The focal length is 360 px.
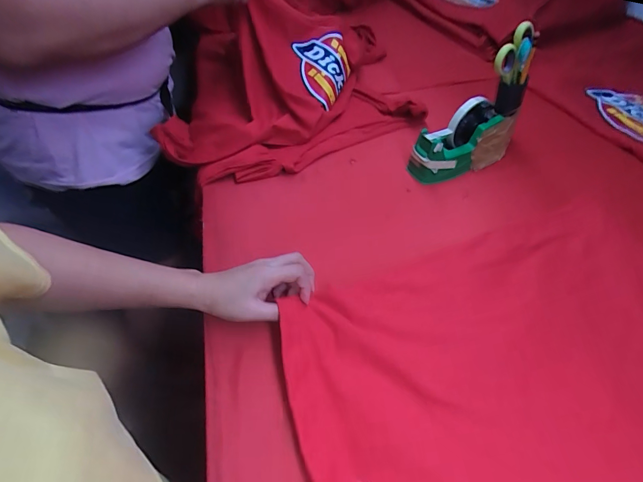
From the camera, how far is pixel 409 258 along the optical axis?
48.0 centimetres

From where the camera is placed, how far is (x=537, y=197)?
1.695 ft

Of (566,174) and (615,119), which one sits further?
(615,119)

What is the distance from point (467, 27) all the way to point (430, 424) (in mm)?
909

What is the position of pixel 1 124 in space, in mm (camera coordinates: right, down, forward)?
(-499, -181, 561)

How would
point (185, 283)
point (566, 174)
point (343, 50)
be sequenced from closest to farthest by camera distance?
point (185, 283) → point (566, 174) → point (343, 50)

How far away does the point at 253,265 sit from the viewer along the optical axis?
1.347ft

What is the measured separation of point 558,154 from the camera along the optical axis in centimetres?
56.7

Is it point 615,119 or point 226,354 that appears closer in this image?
point 226,354

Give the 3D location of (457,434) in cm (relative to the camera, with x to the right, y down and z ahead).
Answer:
(12.4, 17.6, 32.7)

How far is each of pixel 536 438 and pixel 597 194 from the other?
375 millimetres

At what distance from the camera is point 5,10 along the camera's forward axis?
15.54 inches

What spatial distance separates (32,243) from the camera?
1.106 ft

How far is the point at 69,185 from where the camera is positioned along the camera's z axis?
2.050ft

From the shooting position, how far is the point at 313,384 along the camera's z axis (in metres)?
0.372

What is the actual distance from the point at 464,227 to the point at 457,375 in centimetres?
21.1

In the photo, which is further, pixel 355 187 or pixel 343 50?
pixel 343 50

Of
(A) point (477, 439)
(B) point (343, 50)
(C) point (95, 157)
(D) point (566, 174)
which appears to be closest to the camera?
(A) point (477, 439)

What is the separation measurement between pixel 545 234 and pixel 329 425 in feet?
1.193

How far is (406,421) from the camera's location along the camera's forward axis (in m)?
0.341

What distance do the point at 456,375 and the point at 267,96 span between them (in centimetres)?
70.8

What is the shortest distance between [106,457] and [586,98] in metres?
0.887

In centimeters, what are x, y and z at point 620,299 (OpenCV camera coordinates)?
(34.0, 6.7, 41.0)
